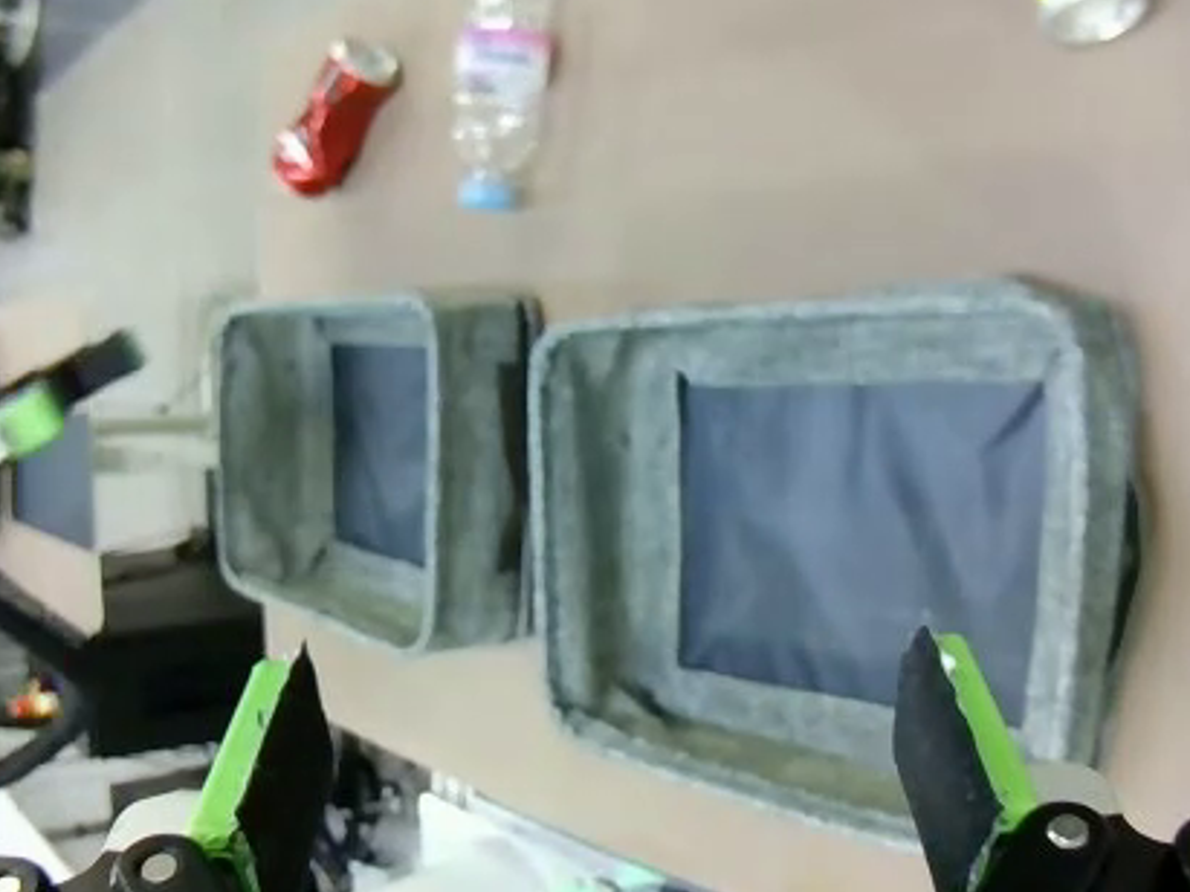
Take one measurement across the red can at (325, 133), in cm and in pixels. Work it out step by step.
Actual size ≈ 12.9 cm
Opposite edges: (292, 189), (377, 47)
Size in the image = √((377 - 292)² + (189 - 47)²) = 165 px
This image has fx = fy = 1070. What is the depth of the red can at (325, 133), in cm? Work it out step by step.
Depth = focal length × actual size / size in the image = 1070 × 12.9 / 165 = 83.7 cm
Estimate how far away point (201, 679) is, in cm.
187.6
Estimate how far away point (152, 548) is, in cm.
253.6
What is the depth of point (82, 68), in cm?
421.2
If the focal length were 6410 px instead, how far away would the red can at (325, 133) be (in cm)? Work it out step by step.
Depth = focal length × actual size / size in the image = 6410 × 12.9 / 165 = 501.1 cm
